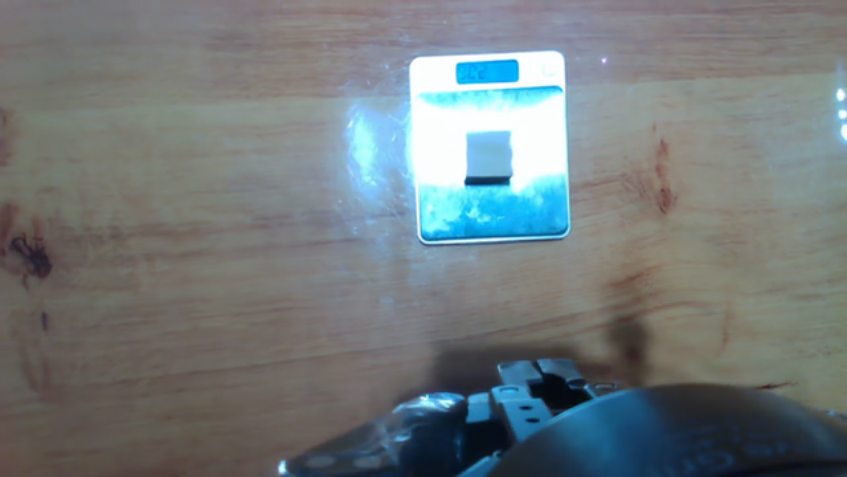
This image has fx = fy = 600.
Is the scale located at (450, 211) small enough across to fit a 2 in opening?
no
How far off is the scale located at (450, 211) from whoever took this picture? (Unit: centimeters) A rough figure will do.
41 cm
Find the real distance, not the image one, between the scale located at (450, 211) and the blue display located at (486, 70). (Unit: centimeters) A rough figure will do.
10 cm
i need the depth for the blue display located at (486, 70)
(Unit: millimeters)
411 mm
